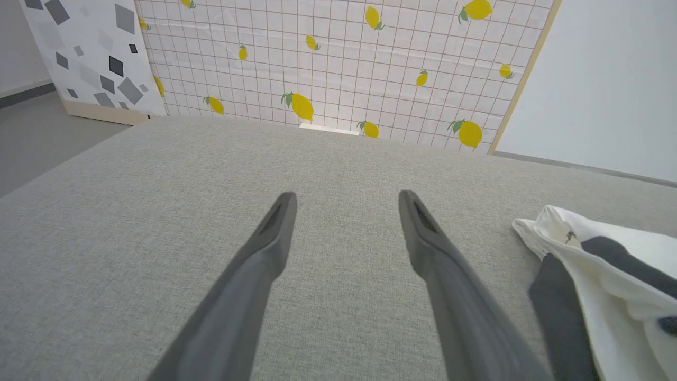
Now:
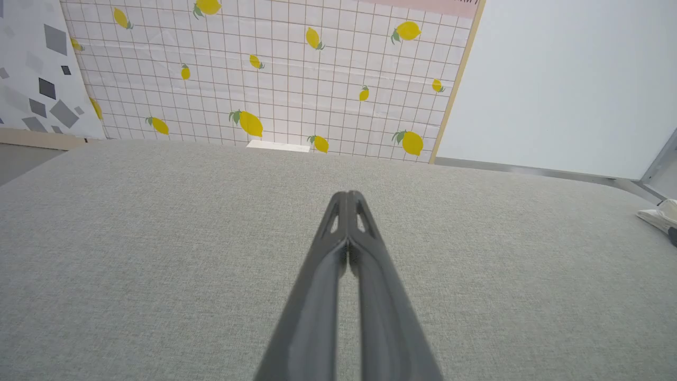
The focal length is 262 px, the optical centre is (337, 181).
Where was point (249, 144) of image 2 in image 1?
[302, 126]
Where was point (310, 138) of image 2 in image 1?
[360, 124]
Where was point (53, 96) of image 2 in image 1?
[121, 73]
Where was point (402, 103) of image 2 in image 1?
[464, 90]
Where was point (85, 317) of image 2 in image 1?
[167, 289]
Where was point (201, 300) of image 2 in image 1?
[280, 283]
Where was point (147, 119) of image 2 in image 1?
[204, 99]
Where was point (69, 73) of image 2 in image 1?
[135, 51]
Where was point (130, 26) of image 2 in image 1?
[193, 6]
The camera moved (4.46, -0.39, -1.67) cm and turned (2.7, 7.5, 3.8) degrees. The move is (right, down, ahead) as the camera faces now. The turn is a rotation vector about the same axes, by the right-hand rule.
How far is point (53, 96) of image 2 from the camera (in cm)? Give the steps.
Match in image 1: (121, 73)
Lens distortion: too large to triangulate
Depth ≈ 85.1 cm
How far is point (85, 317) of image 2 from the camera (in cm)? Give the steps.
Match in image 1: (167, 289)
Lens distortion: too large to triangulate
Depth ≈ 18.5 cm
